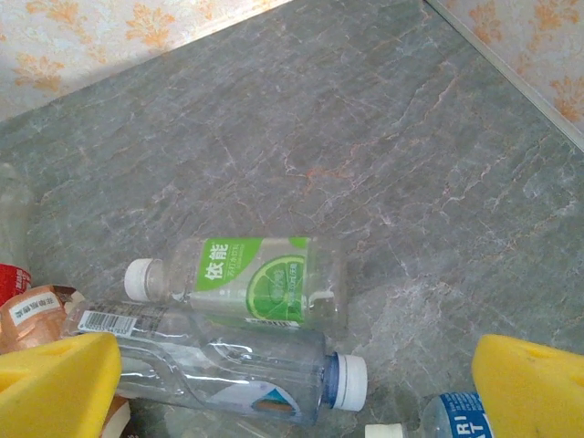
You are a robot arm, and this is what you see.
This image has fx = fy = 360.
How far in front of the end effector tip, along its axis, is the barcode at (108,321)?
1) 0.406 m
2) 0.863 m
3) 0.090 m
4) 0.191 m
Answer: 3
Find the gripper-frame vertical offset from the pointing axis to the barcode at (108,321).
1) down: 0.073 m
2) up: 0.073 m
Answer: 1
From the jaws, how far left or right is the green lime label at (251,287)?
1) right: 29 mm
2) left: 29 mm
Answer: 2
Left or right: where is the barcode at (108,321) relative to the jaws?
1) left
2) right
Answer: 1
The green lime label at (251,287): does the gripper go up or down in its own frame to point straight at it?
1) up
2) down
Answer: 2
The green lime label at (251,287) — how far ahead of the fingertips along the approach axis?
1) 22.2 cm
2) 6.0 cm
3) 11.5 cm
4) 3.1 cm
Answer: 3
